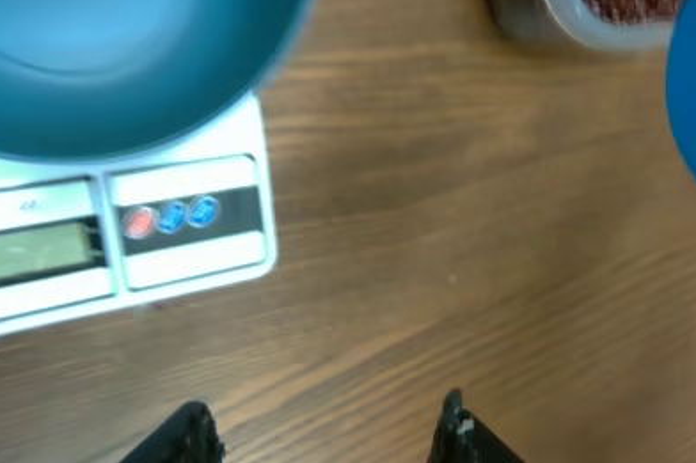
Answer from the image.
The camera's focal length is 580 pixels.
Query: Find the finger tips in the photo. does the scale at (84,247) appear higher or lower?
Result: higher
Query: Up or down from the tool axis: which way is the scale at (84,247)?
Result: down
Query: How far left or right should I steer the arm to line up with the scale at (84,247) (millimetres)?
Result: 109 left
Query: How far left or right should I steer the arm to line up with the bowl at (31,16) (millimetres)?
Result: 116 left
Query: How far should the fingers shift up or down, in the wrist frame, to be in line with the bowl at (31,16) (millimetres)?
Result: 49 up
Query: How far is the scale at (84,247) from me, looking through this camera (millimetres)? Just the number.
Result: 252
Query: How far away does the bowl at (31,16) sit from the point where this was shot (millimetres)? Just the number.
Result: 220
